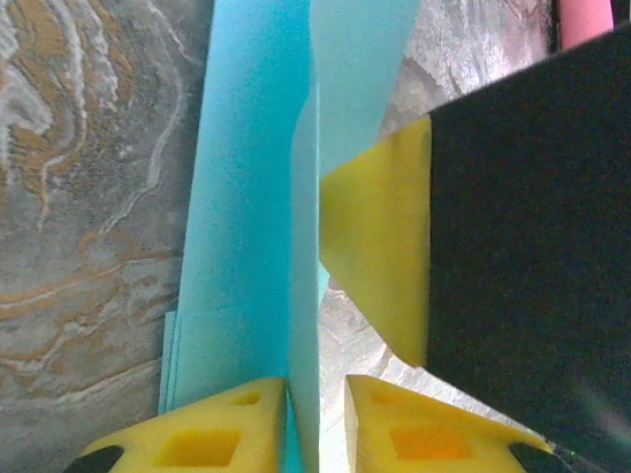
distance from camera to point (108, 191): 7.1 cm
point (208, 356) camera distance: 8.7 cm
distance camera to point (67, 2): 6.4 cm
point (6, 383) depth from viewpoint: 6.1 cm
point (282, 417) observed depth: 8.3 cm
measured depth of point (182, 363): 8.3 cm
